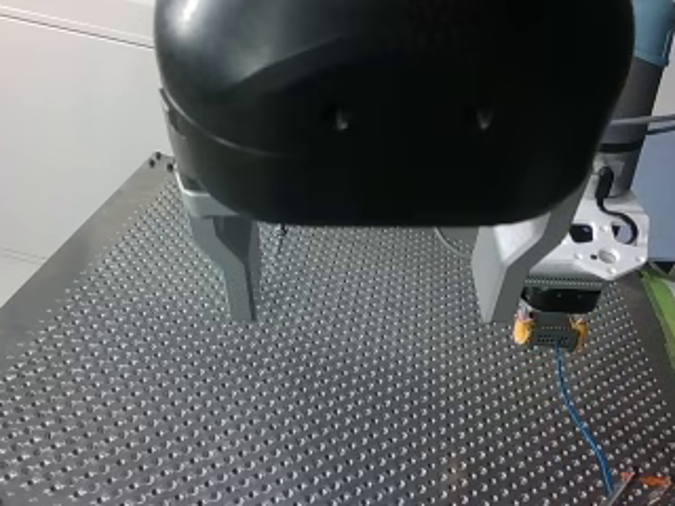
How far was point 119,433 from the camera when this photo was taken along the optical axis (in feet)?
1.92

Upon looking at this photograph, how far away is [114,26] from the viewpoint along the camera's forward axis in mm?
1442

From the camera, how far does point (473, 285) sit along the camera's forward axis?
0.91 meters

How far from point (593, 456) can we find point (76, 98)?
1.38 metres

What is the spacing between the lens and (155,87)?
4.928 ft

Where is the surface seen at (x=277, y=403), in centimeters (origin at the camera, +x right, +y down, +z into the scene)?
(-6.2, 15.5, 65.3)

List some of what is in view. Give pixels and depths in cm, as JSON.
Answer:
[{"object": "orange-tipped clip", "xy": [652, 481], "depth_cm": 63.9}]

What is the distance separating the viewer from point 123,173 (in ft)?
5.39

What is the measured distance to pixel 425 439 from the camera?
0.65m

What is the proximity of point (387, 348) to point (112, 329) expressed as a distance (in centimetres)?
31.3

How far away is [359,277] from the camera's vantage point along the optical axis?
2.879ft

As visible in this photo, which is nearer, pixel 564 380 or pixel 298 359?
pixel 298 359

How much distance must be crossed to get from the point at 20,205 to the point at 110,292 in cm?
117.3

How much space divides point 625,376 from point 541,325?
0.832ft

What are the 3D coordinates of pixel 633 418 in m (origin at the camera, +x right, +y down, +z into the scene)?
(0.339, 0.190, 0.738)

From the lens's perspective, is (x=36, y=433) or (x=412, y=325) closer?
(x=36, y=433)

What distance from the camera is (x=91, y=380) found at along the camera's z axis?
63.1cm

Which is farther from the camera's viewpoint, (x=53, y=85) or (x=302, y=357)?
(x=53, y=85)
